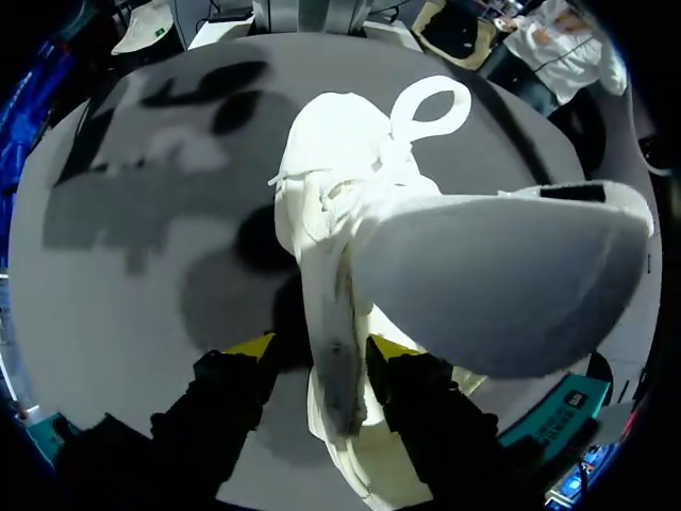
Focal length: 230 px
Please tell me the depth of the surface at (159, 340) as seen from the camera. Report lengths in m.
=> It's roughly 0.145m from the lens.
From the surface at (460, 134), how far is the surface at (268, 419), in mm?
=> I get 362mm.
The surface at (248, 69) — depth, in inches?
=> Roughly 7.0in from the viewpoint.
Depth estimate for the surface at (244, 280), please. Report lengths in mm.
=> Its depth is about 163mm.
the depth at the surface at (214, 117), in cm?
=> That's 16.8cm.
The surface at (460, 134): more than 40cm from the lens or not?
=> No.
